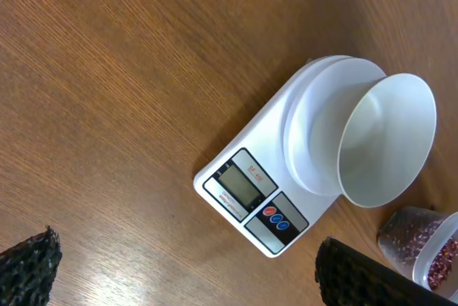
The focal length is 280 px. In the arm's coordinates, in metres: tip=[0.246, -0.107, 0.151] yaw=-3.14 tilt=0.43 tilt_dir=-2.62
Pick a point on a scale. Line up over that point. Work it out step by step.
Scale: at (249, 183)
Spot straight below the gripper: (122, 149)
Offset right in the picture ≈ 0.121 m
Offset up in the picture ≈ -0.040 m
Picture right, in the arm's axes = (cos(yaw), sin(yaw)) = (cos(-3.14), sin(-3.14)) = (-1.000, -0.002)
Picture up, in the arm's axes = (-sin(yaw), cos(yaw)) = (0.002, -1.000)
Move = offset right × picture right + offset up × picture up = 0.121 × (-1.000, -0.002) + (-0.040) × (0.002, -1.000) = (-0.121, 0.040) m
New position = tip + move = (0.246, -0.107) + (-0.121, 0.040) = (0.125, -0.067) m
Length of the move = √((-0.121)² + 0.040²) = 0.127 m
Lined up before the move (within 0.02 m)? 0.127 ≥ 0.02, so no
